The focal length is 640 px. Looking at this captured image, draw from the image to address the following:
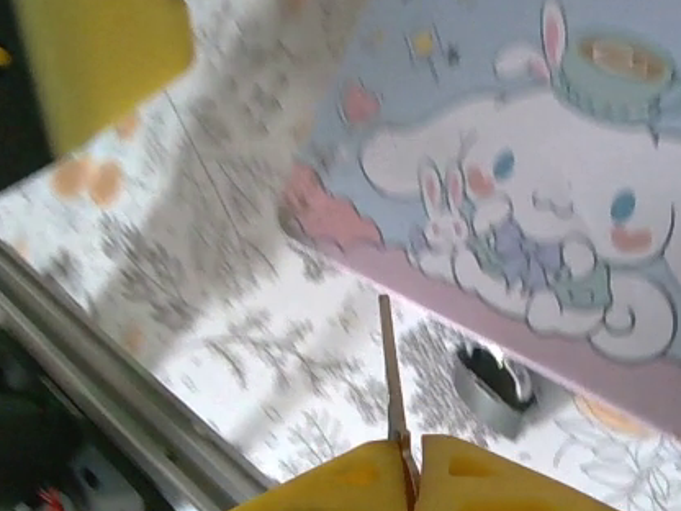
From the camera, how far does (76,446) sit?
35.8 centimetres

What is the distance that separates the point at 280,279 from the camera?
1.011 ft

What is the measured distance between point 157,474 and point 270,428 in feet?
0.249

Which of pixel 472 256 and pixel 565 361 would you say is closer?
pixel 565 361

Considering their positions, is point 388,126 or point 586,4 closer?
point 586,4

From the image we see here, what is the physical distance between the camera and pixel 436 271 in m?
0.177

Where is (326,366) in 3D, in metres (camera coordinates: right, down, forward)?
(-0.005, 0.048, 0.283)

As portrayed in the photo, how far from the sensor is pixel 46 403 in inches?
14.70

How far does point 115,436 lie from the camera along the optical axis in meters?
0.352

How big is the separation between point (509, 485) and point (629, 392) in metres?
0.083

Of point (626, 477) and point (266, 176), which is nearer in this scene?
point (626, 477)

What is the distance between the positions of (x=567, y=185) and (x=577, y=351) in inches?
1.67

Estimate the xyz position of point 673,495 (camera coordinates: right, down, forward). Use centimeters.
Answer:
(10.6, 7.7, 19.7)

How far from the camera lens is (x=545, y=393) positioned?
226 millimetres

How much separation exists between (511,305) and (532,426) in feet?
0.275

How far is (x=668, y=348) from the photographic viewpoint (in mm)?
140

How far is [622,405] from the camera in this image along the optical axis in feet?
0.469

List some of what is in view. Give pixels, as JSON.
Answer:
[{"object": "key", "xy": [390, 370]}]
